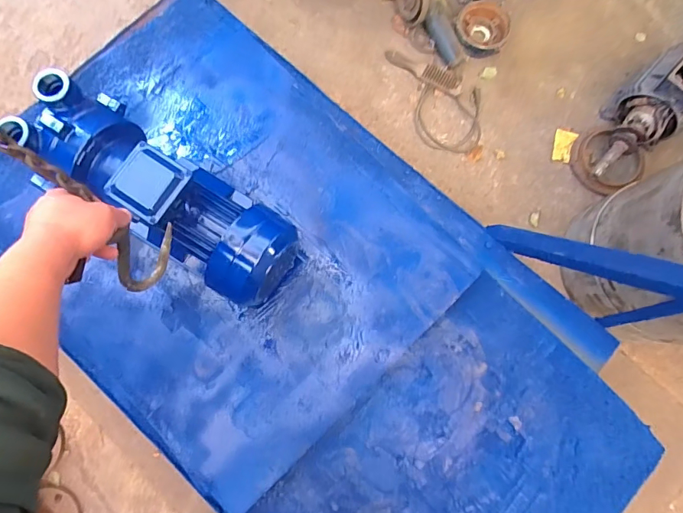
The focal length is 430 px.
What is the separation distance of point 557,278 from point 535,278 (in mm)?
261

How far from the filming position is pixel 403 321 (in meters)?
0.871

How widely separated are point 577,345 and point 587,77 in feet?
2.829

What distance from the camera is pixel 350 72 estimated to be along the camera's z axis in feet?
4.200

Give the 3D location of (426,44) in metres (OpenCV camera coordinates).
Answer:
(0.256, -0.641, 1.289)

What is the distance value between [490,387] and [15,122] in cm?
100.6

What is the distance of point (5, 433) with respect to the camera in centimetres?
26.3

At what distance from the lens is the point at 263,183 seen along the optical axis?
95.7cm

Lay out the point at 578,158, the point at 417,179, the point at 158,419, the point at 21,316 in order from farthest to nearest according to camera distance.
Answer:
1. the point at 578,158
2. the point at 417,179
3. the point at 158,419
4. the point at 21,316

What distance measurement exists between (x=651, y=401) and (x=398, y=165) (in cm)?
87.6

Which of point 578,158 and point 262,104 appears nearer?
point 262,104

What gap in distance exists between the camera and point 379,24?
1.323 meters

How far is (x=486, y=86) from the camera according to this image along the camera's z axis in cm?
127.4

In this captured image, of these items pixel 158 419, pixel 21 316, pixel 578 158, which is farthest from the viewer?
pixel 578 158

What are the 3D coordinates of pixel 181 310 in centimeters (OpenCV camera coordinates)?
(-33.5, 11.3, 89.5)

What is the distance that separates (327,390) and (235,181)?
0.494 metres

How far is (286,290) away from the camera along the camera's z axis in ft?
2.964

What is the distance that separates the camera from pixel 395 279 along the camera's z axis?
0.903 m

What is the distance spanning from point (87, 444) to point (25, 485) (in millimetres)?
917

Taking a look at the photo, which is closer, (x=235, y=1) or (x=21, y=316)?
(x=21, y=316)

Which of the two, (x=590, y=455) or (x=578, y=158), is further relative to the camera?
(x=578, y=158)

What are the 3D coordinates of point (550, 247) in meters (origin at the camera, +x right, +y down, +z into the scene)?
(0.425, -0.018, 0.870)

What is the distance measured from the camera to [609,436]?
2.820 ft
